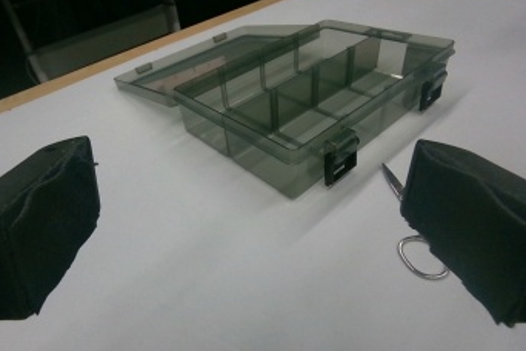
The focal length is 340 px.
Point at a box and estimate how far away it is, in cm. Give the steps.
Pixel: (308, 105)
Opposite edges: (201, 139), (449, 39)
Size in the image = sqrt((449 - 201)^2 + (139 - 39)^2) = 267 px
Physical size ≈ 22.1 cm
Distance from the camera = focal length * physical size / size in the image = 340 * 22.1 / 267 = 28.1 cm
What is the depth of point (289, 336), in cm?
14.9
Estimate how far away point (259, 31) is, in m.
0.434
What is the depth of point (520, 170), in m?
0.207
